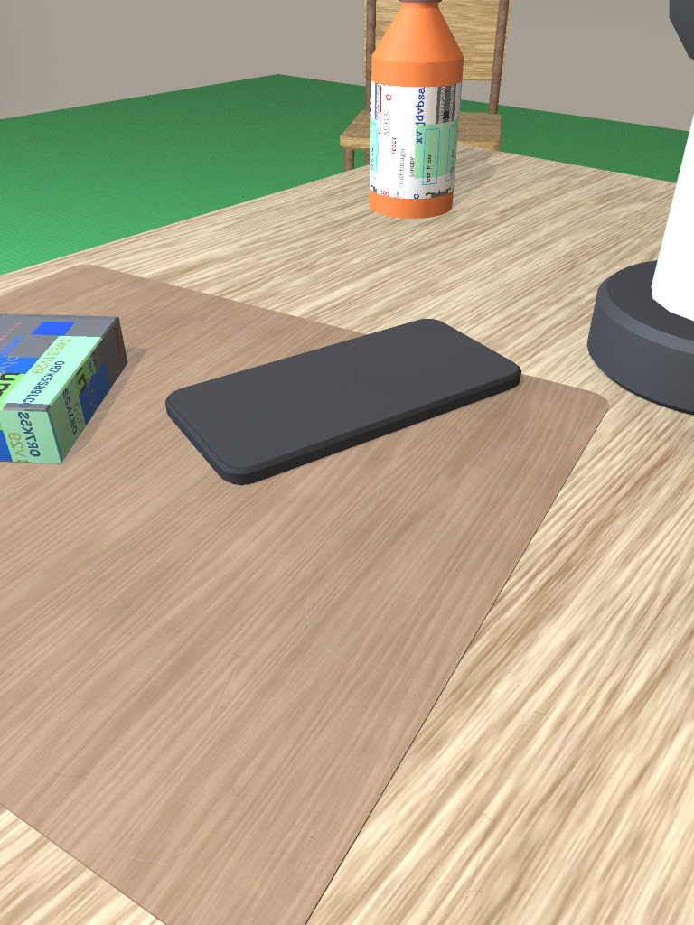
Given the bottle located at (415, 114) and the phone located at (335, 397), return the one closer to the camera. -> the phone
Given the spot at (535, 793) and the spot at (397, 386), return the one closer to the camera. -> the spot at (535, 793)
Given the spot at (346, 186) and the spot at (58, 345), return the one closer to the camera. -> the spot at (58, 345)
Given the spot at (16, 851) and the spot at (274, 401), return the one closer to the camera. -> the spot at (16, 851)
Depth of the spot at (100, 354) from the viewer, in centimetres? -> roughly 34.4 cm
What's the length of the vector from the spot at (346, 186) to the phone located at (335, 397), in centimetres? -> roughly 38.2 cm
